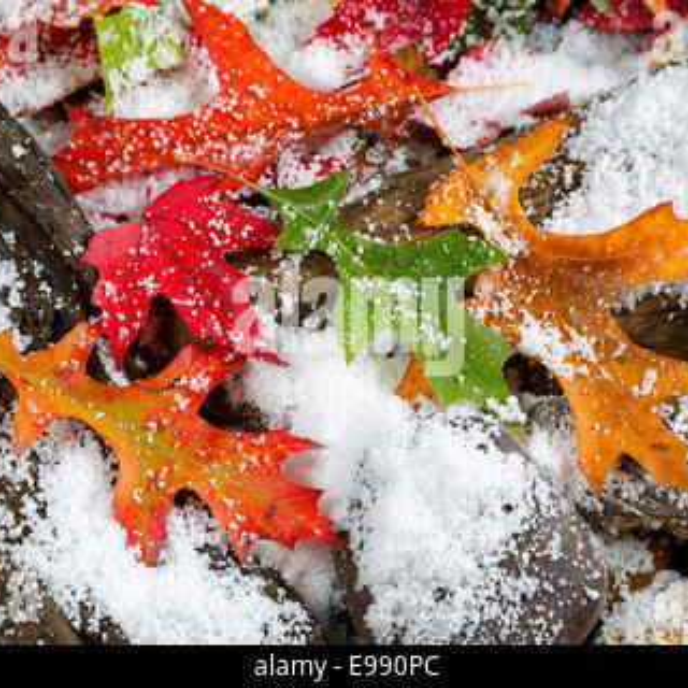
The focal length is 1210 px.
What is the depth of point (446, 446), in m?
0.359
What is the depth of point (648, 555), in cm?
38.9
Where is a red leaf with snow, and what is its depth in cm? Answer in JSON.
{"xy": [181, 267], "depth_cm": 35.8}
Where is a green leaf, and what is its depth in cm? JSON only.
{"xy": [403, 293], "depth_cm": 35.7}
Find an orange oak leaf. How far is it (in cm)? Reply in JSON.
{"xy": [164, 443], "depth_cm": 35.2}
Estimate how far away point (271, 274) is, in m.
0.373
